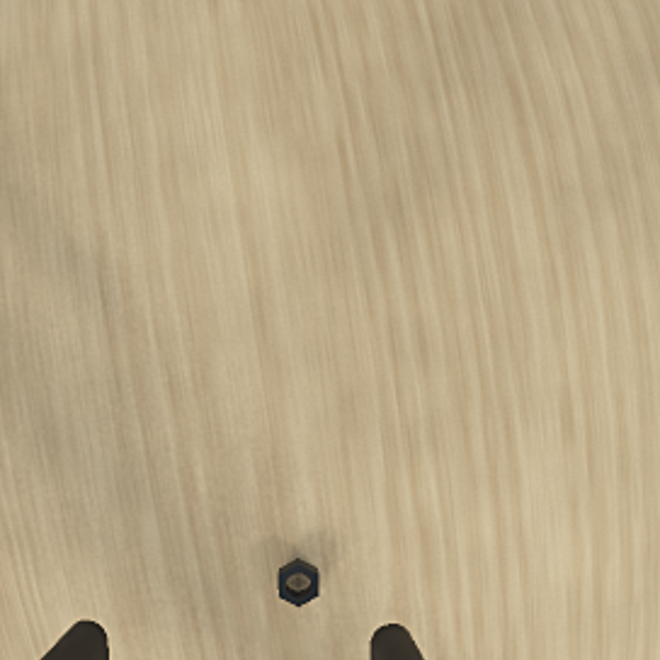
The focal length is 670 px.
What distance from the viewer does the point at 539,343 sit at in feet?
0.695

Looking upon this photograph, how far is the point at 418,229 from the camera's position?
8.30 inches

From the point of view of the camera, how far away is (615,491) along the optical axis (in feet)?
0.696

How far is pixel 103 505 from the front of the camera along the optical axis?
202 mm

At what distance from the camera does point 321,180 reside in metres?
0.210

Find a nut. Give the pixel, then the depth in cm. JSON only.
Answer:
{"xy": [299, 595], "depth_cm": 20.0}

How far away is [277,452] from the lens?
0.206 m

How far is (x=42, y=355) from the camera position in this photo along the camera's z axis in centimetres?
20.3
